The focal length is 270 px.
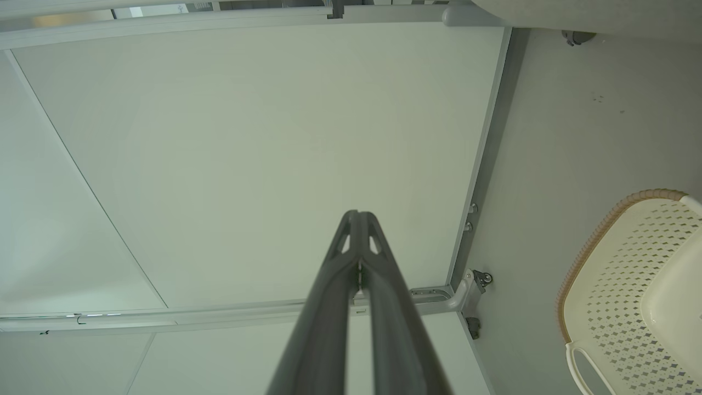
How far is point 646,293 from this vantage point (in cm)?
39.6

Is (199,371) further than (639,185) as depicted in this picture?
Yes

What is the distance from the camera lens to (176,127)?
0.701m

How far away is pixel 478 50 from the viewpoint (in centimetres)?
64.7

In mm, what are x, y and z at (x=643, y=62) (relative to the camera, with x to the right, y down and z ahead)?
(465, -213, 398)

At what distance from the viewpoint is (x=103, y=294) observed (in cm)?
101.6

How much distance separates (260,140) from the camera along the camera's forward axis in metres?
0.739

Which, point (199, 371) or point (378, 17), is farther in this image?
point (199, 371)

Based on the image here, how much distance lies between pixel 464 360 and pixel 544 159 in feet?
2.185

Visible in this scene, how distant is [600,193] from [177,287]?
4.262 ft

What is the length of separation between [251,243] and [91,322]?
761mm

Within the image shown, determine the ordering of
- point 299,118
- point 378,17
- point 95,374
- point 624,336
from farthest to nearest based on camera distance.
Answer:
point 95,374 → point 299,118 → point 378,17 → point 624,336

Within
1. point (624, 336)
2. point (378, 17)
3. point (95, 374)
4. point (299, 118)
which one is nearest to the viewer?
point (624, 336)

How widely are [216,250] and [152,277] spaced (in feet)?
0.988

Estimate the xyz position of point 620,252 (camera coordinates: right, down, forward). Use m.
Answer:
(0.385, 0.079, 0.368)

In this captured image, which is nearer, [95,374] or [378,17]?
[378,17]

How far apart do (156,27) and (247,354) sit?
97.1 centimetres

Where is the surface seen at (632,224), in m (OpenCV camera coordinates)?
(0.367, 0.035, 0.334)

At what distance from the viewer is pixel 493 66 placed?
66.9cm

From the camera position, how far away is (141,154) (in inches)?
28.72

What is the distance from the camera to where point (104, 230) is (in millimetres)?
856

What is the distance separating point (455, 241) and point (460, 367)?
0.406 m

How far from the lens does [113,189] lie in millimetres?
780
